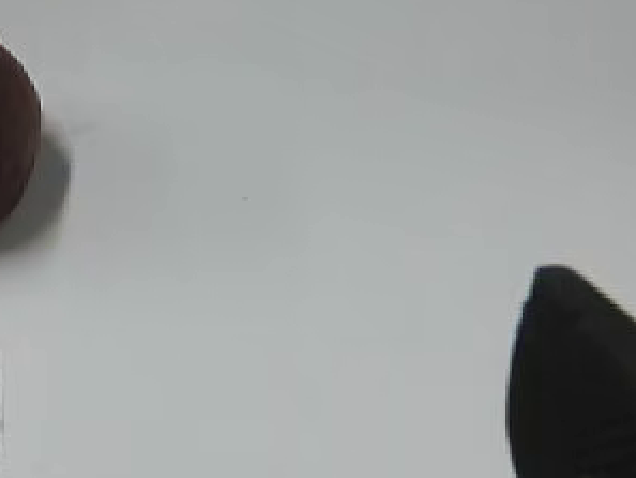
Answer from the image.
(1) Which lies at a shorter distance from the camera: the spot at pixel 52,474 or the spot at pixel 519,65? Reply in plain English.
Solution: The spot at pixel 52,474 is closer.
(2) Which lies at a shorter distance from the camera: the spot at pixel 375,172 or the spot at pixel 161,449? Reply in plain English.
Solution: The spot at pixel 161,449 is closer.
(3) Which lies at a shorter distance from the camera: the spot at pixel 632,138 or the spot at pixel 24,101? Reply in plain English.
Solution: The spot at pixel 24,101 is closer.
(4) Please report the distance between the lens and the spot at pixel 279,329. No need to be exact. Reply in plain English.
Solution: Somewhere near 0.36 m.
